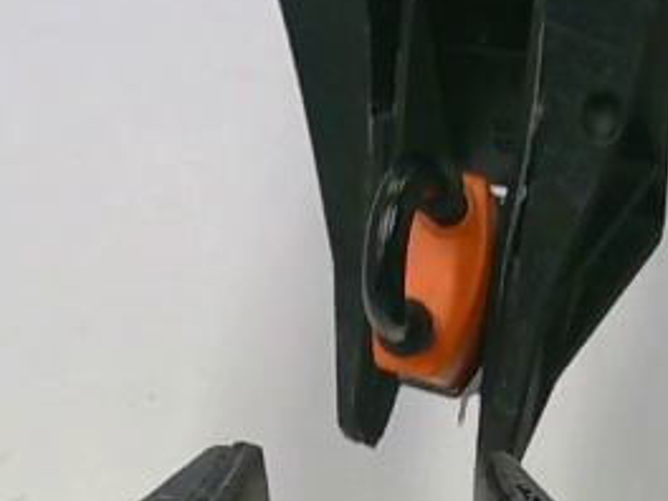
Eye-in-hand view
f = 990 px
Q: Order pixel (34, 355) and pixel (383, 77) by distance to the camera: which is closest? Answer in a sentence.
A: That would be pixel (383, 77).
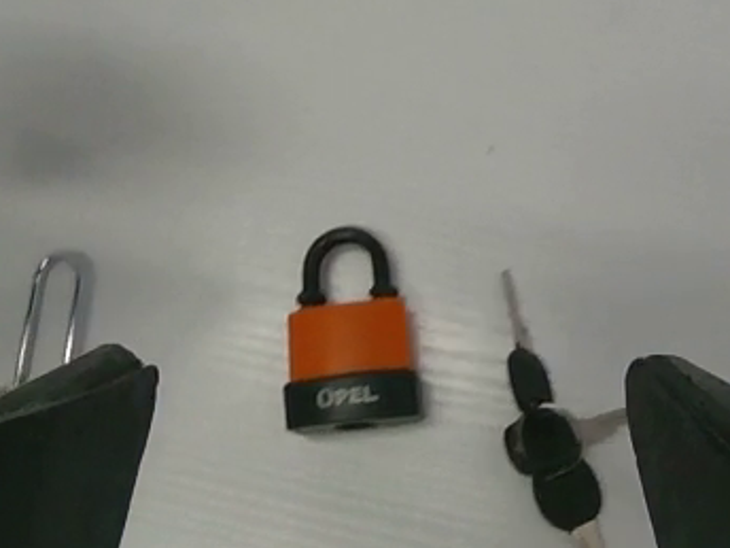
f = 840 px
Q: Order pixel (718, 103) and pixel (56, 13) by distance to the camera: which is closest? Answer in a sentence.
A: That would be pixel (718, 103).
